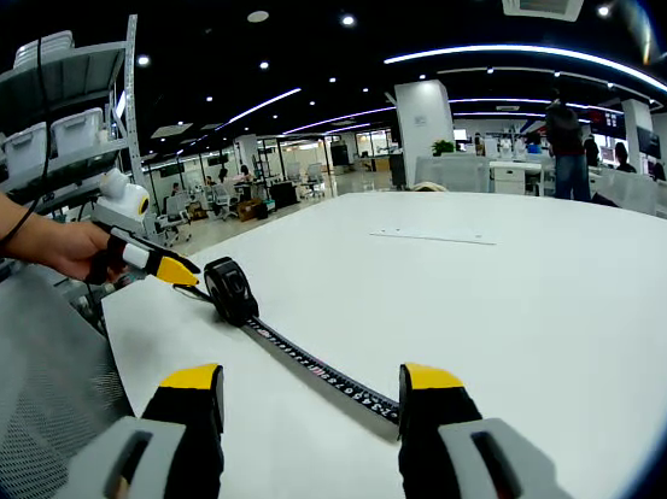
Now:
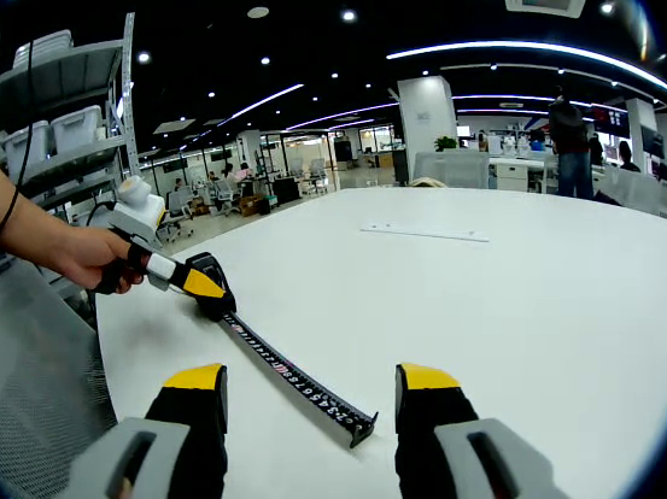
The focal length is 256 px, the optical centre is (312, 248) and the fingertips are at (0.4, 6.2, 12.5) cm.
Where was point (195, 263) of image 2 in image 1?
[217, 268]
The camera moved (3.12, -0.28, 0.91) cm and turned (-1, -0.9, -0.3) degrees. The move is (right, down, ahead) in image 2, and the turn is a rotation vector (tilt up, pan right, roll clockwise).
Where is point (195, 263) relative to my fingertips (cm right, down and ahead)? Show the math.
Same point in image 1: (217, 268)
Lens distortion: too large to triangulate
Depth by eye: about 32.1 cm
Right of the camera: about -15.8 cm
Down from the camera: about 2.1 cm
From the fingertips = (right, down, depth) - fingertips = (-15.8, 2.1, 32.1) - (0.4, 6.2, 12.5) = (-16.2, -4.1, 19.6) cm
Between the fingers? no
